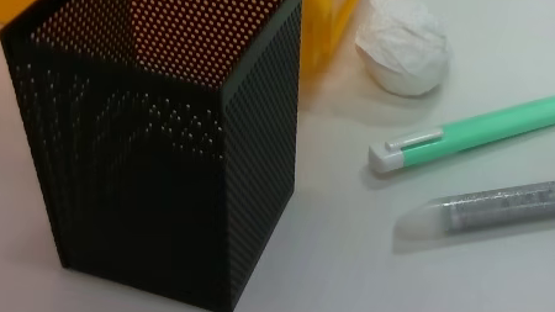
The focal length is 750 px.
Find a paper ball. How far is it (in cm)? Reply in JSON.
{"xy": [402, 42], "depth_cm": 37.1}
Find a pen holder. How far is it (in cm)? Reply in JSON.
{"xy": [160, 125], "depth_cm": 23.2}
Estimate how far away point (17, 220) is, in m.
0.309
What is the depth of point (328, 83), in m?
0.402
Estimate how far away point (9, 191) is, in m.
0.320
